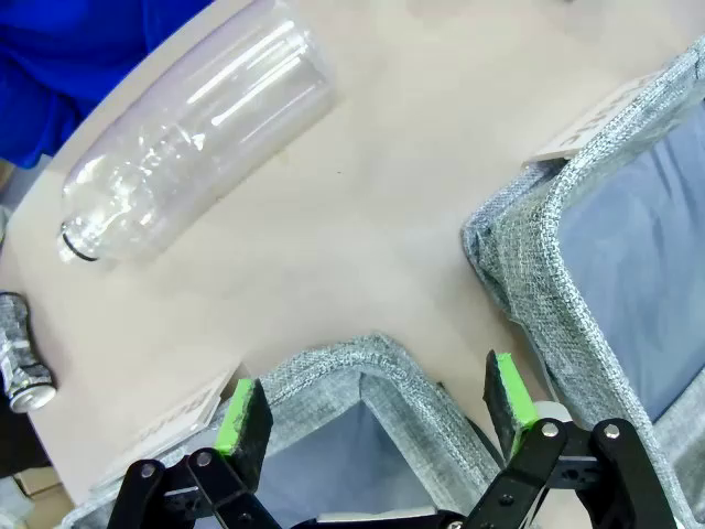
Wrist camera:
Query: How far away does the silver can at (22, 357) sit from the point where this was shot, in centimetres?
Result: 26.9
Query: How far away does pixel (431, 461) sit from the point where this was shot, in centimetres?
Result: 23.0
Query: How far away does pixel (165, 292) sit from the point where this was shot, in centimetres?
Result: 27.9
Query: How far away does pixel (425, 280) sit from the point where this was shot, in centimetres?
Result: 24.7
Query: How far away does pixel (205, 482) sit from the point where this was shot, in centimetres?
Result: 8.4
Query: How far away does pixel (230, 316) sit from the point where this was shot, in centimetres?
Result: 26.8
